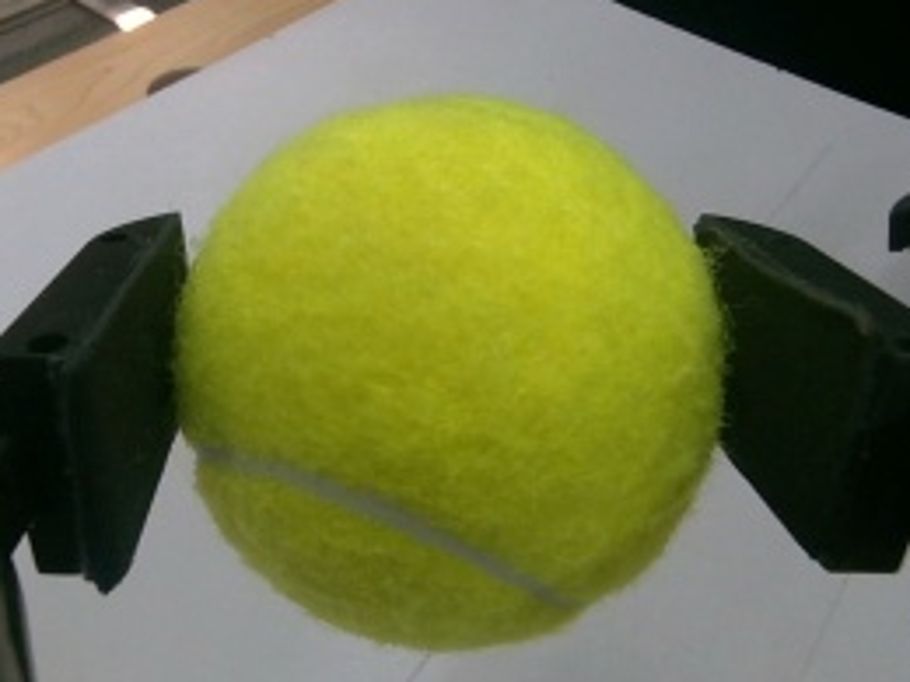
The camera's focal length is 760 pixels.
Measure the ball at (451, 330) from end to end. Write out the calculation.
Actual size ~ 6.8 cm
Opposite edges: (451, 96), (451, 648)
Size in pixels = 648 - 96 = 552 px
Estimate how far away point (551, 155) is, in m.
0.089
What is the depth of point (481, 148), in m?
0.088
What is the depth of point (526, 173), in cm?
8.7
